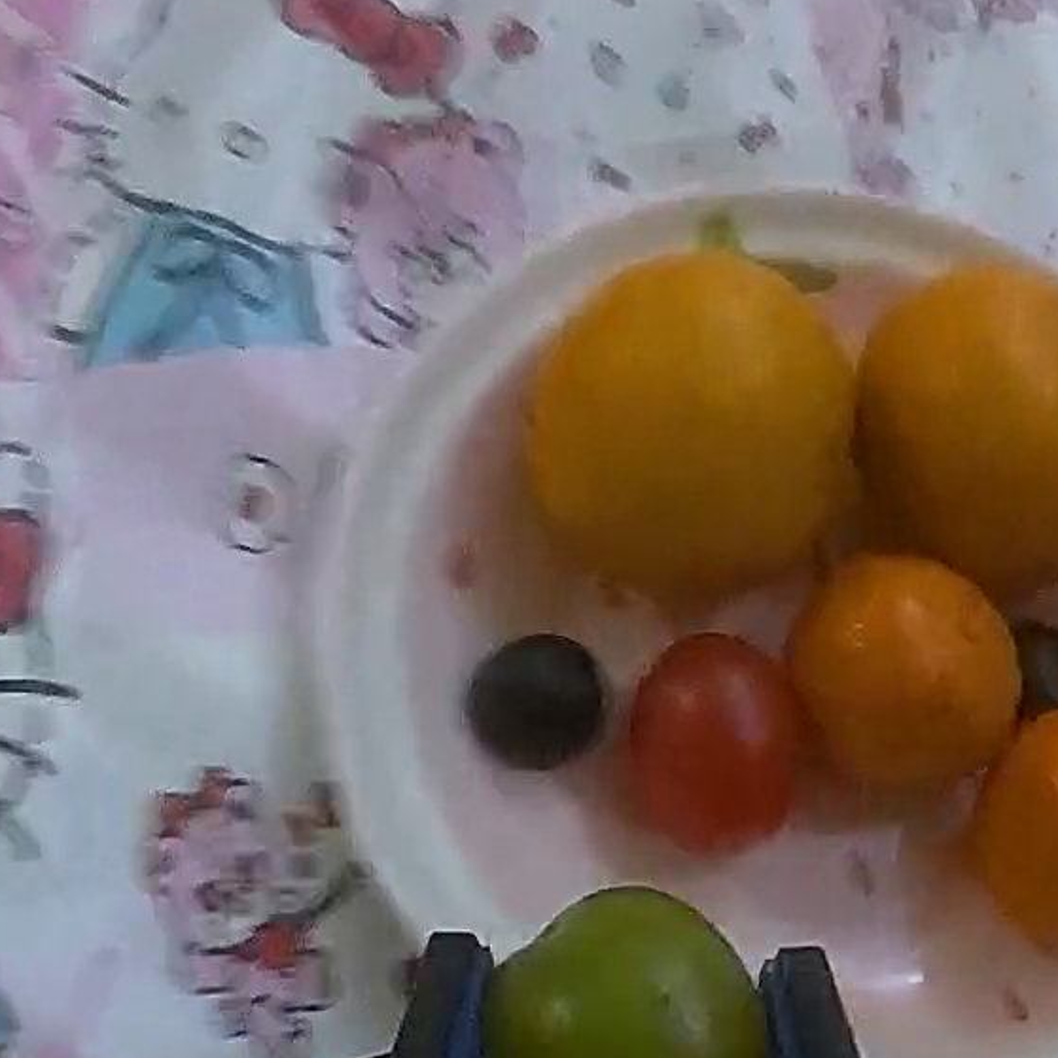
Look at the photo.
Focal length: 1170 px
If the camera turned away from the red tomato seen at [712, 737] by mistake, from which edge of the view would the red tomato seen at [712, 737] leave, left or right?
right
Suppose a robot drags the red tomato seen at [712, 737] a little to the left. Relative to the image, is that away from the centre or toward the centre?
toward the centre
